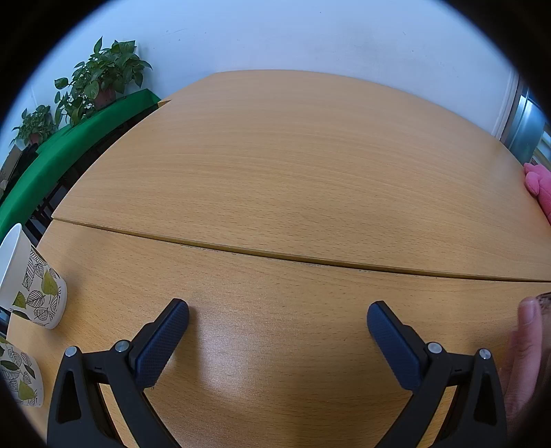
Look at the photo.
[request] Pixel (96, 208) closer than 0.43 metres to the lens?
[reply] yes
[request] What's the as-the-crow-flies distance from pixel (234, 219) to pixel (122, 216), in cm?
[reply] 11.6 centimetres
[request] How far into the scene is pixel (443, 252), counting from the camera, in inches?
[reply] 5.4 inches
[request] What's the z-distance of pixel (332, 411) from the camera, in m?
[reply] 0.080 metres
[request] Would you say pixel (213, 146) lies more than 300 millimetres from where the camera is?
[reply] no
